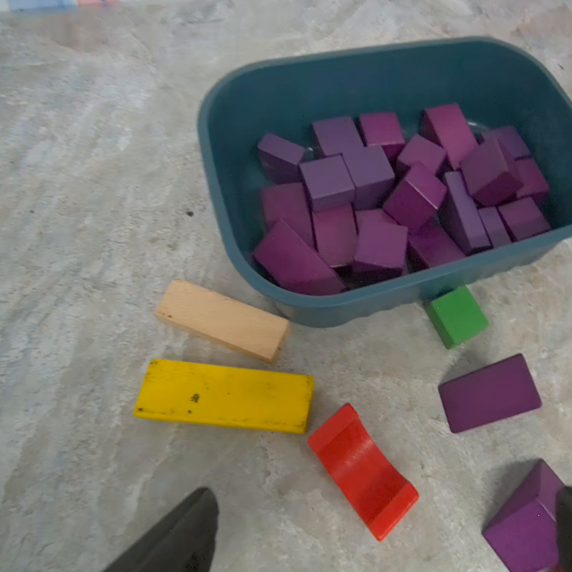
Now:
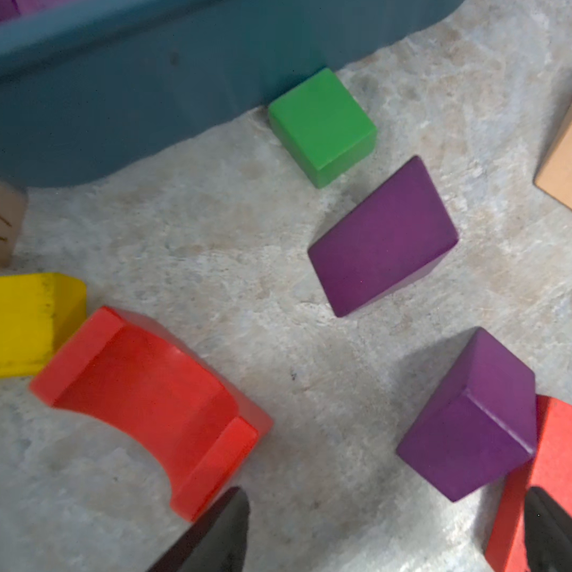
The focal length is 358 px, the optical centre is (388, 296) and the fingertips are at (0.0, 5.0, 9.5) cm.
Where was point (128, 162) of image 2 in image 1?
[350, 319]
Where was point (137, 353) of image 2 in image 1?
[352, 435]
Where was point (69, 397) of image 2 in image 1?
[322, 451]
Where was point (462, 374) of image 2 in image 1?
[533, 489]
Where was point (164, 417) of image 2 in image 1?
[358, 477]
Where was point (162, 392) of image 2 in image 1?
[360, 461]
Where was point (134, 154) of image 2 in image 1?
[354, 317]
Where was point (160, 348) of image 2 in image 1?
[362, 432]
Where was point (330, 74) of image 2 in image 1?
[465, 288]
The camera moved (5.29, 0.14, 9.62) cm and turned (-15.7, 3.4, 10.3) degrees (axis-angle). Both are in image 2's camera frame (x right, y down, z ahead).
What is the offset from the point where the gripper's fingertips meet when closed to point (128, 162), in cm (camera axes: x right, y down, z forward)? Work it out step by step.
Same point in image 1: (350, 319)
Lens distortion: small
Corrected for the turn = (350, 319) rotated by (15.7, -3.4, -10.3) degrees = (323, 229)
Parallax in x = 323 - 128 = 195 px
Pixels from centre = 323 - 388 = -65 px
Depth = (focal length × move right - pixels from centre × move ahead) / parallax = (358 × 5.29 - (-65) × 9.62) / 195 = (1893.82 - (-625.3)) / 195 = 2519.12 / 195 = 12.9 cm
Right of the camera ≈ -9.4 cm
Down from the camera ≈ -4.6 cm
Offset = (right, down, depth) - fingertips = (-9.4, -4.6, 12.9) - (0.0, 5.0, 9.5) = (-9.4, -9.6, 3.4) cm
Between the fingers? no
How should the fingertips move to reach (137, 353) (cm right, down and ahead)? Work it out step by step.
Same point in image 1: (352, 435)
Lens distortion: small
Corrected for the turn = (352, 435) rotated by (15.7, -3.4, -10.3) degrees = (349, 337)
Parallax in x = 349 - 137 = 212 px
Pixels from centre = 349 - 388 = -39 px
Depth = (focal length × move right - pixels from centre × move ahead) / parallax = (358 × 5.29 - (-39) × 9.62) / 212 = (1893.82 - (-375.18)) / 212 = 2269 / 212 = 10.7 cm
Right of the camera = (x - centre x) × depth / focal length = (137 - 388) × 10.7 / 358 = -7.5 cm
Down from the camera = (y - centre y) × depth / focal length = (353 - 296) × 10.7 / 358 = 1.7 cm
Offset = (right, down, depth) - fingertips = (-7.5, 1.7, 10.7) - (0.0, 5.0, 9.5) = (-7.5, -3.3, 1.2) cm
Between the fingers? no
